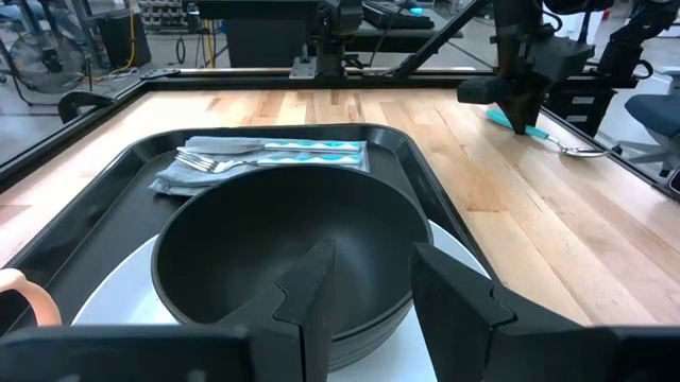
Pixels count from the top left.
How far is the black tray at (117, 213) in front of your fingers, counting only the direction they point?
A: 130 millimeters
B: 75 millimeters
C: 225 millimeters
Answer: C
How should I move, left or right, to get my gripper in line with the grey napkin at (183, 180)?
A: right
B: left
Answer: B
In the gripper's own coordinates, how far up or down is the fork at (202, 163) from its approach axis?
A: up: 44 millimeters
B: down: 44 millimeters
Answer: B
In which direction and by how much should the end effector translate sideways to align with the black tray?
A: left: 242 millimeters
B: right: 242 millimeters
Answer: A
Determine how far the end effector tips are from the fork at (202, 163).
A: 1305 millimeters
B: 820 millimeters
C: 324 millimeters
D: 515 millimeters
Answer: C
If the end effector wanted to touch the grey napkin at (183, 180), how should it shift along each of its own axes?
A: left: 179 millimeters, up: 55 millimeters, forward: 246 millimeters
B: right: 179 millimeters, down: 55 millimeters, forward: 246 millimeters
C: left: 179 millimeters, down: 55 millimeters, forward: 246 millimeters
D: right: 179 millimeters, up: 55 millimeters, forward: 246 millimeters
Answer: C
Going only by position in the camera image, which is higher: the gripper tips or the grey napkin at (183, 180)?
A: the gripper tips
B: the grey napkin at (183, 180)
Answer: B
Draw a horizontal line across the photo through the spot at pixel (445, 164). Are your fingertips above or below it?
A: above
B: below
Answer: B
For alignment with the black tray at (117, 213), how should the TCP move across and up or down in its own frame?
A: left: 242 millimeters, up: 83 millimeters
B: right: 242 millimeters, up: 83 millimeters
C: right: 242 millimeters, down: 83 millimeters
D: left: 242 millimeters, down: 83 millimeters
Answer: D
